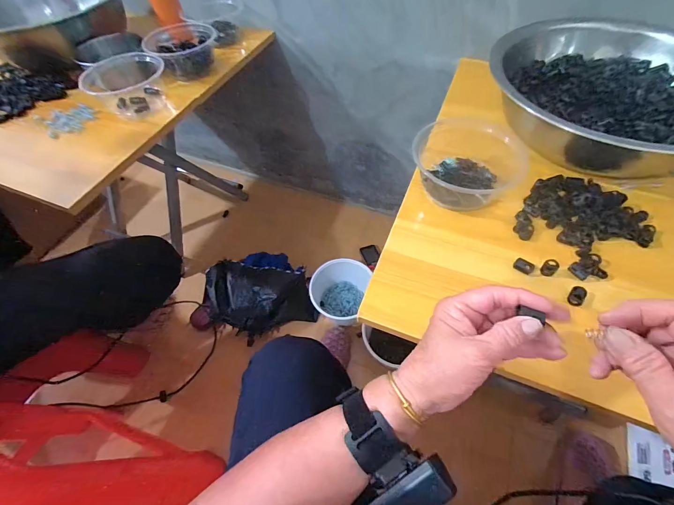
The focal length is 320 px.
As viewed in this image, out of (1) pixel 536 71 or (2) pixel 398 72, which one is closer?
(1) pixel 536 71

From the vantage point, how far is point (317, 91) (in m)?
0.821

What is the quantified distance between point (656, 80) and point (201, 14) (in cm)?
88.5

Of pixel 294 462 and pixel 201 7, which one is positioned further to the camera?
pixel 201 7

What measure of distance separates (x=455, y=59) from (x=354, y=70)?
22.8 cm

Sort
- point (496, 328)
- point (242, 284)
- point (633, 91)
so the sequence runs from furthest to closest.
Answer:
point (242, 284), point (633, 91), point (496, 328)

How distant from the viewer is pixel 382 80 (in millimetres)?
724

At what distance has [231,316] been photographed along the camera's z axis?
0.826 metres

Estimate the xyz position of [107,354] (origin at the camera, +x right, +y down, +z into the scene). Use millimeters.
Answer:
(-549, 243, 754)

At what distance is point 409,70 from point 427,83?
47mm

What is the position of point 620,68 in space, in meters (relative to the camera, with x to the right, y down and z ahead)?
(0.445, -0.289, 0.496)

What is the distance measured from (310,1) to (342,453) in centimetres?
81.3

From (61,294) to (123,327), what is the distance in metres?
0.208

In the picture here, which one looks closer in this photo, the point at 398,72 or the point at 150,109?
the point at 150,109

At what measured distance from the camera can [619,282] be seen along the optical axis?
0.339 meters

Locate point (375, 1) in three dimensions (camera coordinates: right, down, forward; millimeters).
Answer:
(75, -487, 613)

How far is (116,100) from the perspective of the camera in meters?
0.596

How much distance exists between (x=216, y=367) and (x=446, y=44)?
902 mm

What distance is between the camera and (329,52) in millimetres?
731

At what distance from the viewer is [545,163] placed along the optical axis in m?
0.438

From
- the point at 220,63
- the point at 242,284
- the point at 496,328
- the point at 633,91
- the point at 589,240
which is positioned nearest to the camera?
the point at 496,328

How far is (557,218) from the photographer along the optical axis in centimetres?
39.1

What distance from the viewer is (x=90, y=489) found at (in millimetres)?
420
